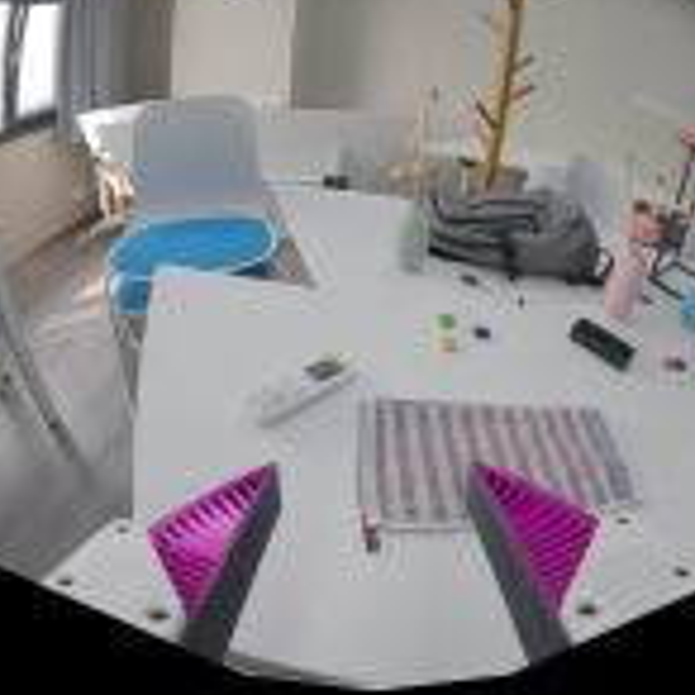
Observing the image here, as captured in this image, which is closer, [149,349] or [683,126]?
[149,349]

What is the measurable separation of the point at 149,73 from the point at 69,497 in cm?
312.6

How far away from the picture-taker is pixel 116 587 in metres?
0.073

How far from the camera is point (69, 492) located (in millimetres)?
1122

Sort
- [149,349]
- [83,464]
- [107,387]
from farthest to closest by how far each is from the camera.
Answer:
1. [107,387]
2. [83,464]
3. [149,349]

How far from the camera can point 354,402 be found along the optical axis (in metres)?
0.553

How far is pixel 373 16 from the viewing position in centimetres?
212.6

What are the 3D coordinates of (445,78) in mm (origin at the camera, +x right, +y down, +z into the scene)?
(629, -1783, 2302)

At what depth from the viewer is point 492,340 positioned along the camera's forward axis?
68.8 centimetres

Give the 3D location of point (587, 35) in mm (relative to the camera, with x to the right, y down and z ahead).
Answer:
(1617, -2106, 1860)

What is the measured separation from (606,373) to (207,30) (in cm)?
290.0

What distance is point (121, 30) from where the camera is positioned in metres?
1.986

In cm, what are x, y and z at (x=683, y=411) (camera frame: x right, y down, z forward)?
(57.4, 12.7, 53.9)

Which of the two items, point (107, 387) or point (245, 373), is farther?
point (107, 387)

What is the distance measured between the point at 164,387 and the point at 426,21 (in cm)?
277.6

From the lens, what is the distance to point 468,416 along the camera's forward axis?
0.534m

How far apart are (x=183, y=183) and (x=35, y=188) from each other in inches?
80.84

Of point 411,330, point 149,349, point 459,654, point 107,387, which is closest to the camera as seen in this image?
point 459,654

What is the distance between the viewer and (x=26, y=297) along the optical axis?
1.982 metres

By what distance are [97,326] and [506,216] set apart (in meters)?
1.926

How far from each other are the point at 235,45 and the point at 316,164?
134.8 centimetres

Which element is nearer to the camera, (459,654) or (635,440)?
(459,654)

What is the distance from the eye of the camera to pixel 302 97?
2.515m
